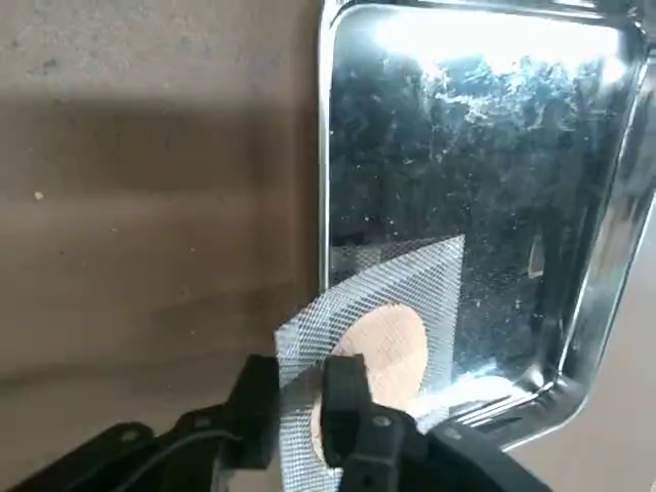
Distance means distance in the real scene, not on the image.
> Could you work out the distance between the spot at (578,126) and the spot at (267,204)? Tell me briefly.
Looks like 17.3 centimetres.
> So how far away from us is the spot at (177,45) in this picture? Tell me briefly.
Estimated at 12.9 centimetres.
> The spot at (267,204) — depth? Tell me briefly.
16.0 centimetres, roughly.
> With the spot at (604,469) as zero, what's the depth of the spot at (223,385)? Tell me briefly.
Estimated -20.7 centimetres.
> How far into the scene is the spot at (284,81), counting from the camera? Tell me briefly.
Maybe 14.6 centimetres.
